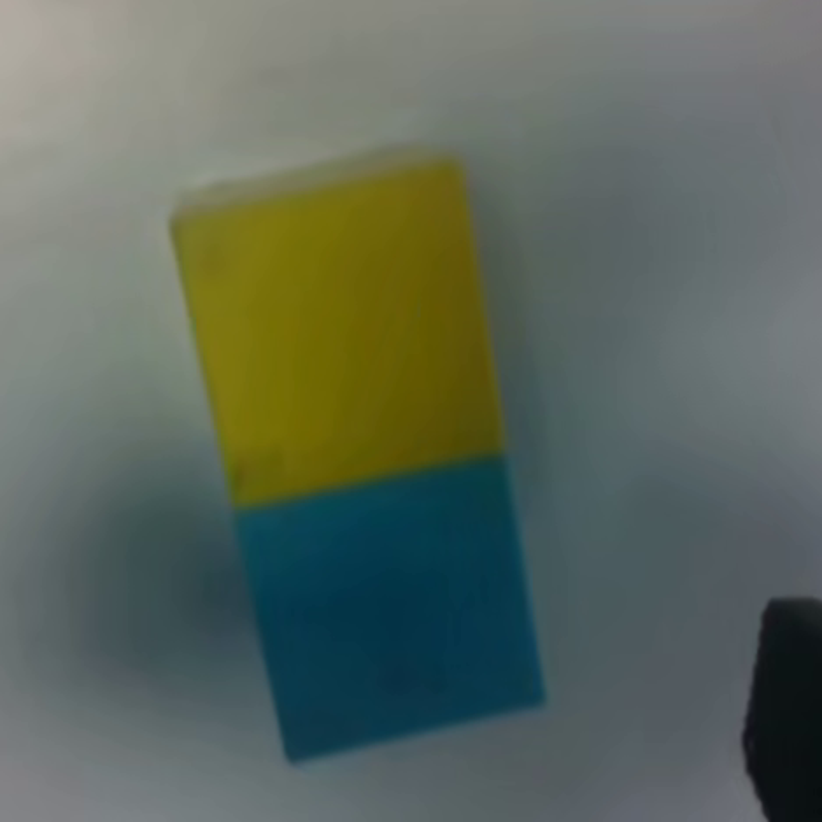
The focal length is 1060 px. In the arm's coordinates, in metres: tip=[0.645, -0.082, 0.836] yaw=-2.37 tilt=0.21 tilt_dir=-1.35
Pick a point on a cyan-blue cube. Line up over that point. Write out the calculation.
Cyan-blue cube: pixel (388, 602)
Where the gripper would land: (293, 554)
Gap right in the image ~ 0.014 m
Gap up in the image ~ -0.008 m
Image right, in the arm's axes = (cos(yaw), sin(yaw)) = (cos(-2.37), sin(-2.37)) = (-0.717, -0.697)
Image up, in the arm's axes = (-sin(yaw), cos(yaw)) = (0.697, -0.717)
Move = gap right * image right + gap up * image up = 0.014 * (-0.717, -0.697) + (-0.008) * (0.697, -0.717) = (-0.016, -0.004) m
New position = tip + move = (0.645, -0.082) + (-0.016, -0.004) = (0.629, -0.086) m
Length of the move = sqrt((-0.016)**2 + (-0.004)**2) = 0.016 m
Lined up already (within 0.02 m)? 0.016 < 0.02, so yes
